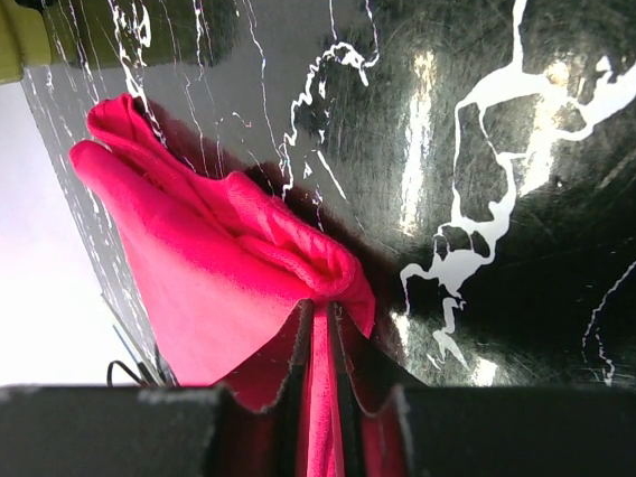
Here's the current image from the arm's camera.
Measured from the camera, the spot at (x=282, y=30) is 5.1 in away.
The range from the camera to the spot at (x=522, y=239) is 3.7 in.
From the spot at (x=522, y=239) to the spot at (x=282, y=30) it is 3.5 in.
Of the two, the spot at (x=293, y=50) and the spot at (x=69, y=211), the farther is the spot at (x=69, y=211).
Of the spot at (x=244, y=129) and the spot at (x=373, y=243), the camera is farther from the spot at (x=244, y=129).
